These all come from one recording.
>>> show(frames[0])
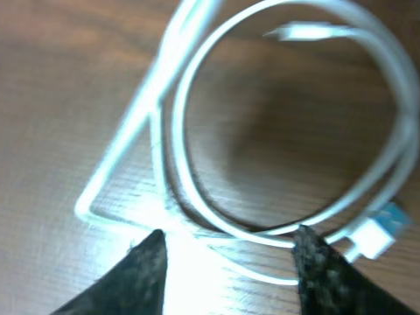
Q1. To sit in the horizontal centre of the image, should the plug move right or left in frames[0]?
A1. left

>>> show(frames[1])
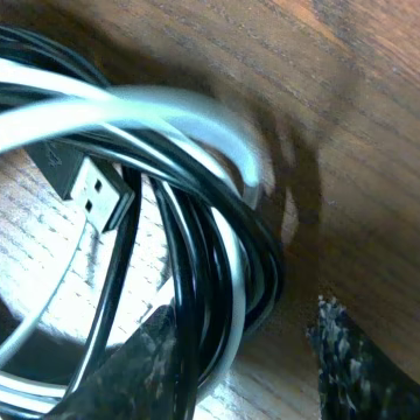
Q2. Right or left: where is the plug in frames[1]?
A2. left

